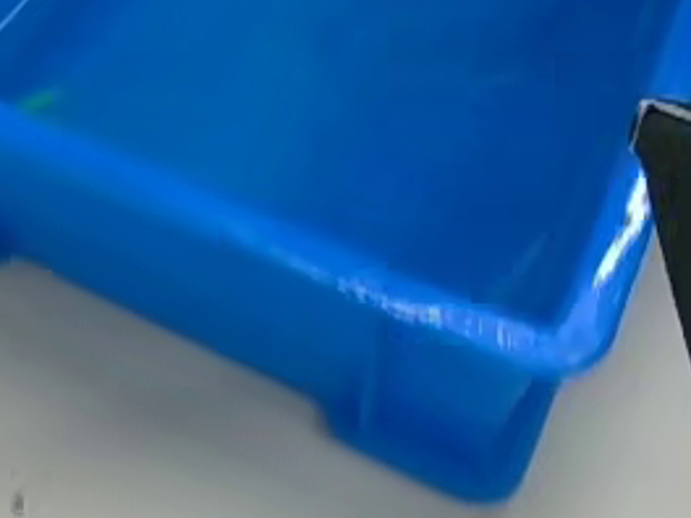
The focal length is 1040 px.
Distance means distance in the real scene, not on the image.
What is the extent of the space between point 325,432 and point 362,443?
0.010 metres

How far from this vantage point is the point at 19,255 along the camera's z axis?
0.239 m

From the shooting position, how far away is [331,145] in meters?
0.256

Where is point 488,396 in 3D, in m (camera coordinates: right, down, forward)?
(0.025, 0.025, 0.192)

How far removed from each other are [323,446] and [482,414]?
0.045 m

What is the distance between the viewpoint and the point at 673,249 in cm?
9.7

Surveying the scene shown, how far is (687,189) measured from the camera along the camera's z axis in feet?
0.306

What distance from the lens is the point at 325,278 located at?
0.578 ft

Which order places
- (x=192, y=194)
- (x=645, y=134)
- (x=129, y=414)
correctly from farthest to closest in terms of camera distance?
(x=129, y=414), (x=192, y=194), (x=645, y=134)

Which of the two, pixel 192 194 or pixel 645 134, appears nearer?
pixel 645 134

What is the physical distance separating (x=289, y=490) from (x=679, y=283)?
14.2 cm

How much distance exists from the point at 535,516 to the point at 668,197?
0.457 ft

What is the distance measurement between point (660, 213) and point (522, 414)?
4.57 inches

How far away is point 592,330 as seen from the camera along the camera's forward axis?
0.172 metres

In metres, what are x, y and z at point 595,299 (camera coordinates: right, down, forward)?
(0.041, 0.006, 0.175)

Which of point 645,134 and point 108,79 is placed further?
point 108,79

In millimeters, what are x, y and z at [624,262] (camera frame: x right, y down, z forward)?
(46, 0, 180)

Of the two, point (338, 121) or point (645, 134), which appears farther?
point (338, 121)

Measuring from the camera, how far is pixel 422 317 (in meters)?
0.174

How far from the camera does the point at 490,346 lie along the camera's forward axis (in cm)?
17.1

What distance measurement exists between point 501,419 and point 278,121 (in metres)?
0.102

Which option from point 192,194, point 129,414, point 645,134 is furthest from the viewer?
point 129,414

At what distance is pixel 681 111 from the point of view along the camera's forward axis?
9.6 centimetres
